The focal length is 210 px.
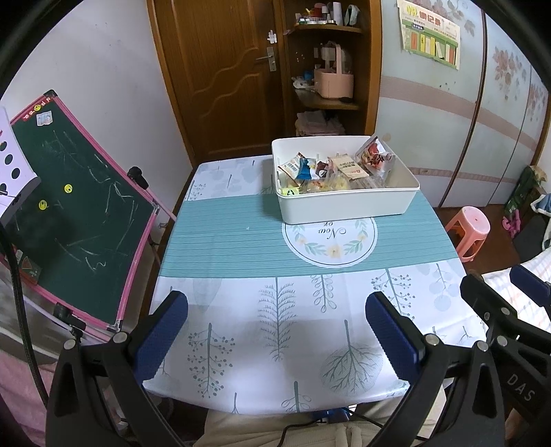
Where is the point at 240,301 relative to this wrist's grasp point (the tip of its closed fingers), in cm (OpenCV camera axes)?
(-5.7, 8.3, 21.5)

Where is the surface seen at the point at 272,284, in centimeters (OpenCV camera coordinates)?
(-0.3, 9.1, 36.1)

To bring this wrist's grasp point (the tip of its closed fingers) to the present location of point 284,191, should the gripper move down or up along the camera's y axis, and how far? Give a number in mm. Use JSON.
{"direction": "up", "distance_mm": 124}

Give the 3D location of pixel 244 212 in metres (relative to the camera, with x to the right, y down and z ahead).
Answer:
(-0.068, -0.047, 0.484)

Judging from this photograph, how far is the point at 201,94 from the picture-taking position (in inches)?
49.46

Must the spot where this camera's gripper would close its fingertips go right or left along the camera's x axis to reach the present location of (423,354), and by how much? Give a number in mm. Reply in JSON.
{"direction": "right", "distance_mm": 57}

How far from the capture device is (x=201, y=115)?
4.565 feet

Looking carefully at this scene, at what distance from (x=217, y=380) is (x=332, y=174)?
0.444 metres

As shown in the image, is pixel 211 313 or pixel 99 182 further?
pixel 99 182

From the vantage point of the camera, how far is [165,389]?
24.3cm

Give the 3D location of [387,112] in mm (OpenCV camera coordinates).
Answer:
(553, -588, 805)

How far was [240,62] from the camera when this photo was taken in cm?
109.1

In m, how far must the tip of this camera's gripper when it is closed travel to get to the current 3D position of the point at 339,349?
0.228

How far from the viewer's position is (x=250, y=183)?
553mm

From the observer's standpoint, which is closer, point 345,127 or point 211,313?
point 211,313

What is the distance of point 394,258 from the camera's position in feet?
1.196

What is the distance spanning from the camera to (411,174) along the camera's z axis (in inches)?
15.38

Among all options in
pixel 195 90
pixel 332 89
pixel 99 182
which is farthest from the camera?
pixel 195 90

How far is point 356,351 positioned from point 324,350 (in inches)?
1.95

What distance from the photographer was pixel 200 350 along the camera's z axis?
0.291 m

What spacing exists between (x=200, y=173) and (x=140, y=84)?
0.969 meters

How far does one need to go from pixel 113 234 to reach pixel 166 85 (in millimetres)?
1291

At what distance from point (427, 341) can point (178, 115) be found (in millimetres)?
1808

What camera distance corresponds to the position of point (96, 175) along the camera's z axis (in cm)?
49.0

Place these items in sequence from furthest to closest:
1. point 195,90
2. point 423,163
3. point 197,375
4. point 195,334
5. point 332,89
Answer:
point 195,90 → point 423,163 → point 332,89 → point 195,334 → point 197,375

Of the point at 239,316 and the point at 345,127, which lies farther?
the point at 345,127

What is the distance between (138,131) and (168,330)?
51.68 inches
